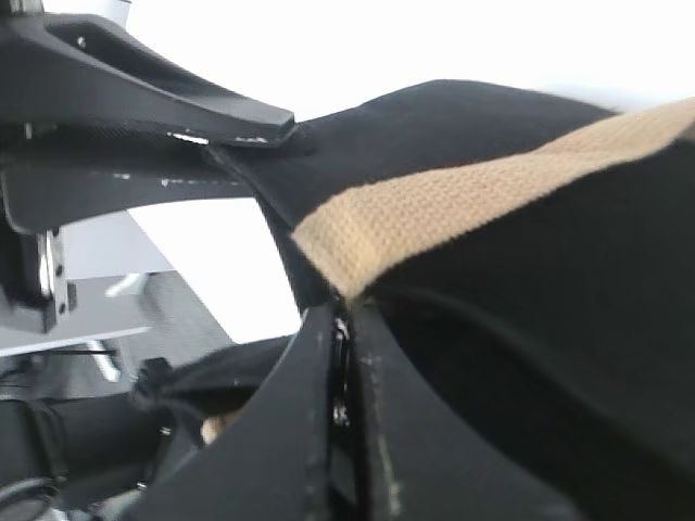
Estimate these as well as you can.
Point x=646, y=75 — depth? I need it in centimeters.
22.6 centimetres
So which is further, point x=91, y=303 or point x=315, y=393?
Point x=91, y=303
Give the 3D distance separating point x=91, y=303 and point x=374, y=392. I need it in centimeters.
227.7 centimetres
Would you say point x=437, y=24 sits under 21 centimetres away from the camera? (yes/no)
No
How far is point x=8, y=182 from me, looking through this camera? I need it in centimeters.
15.0 centimetres
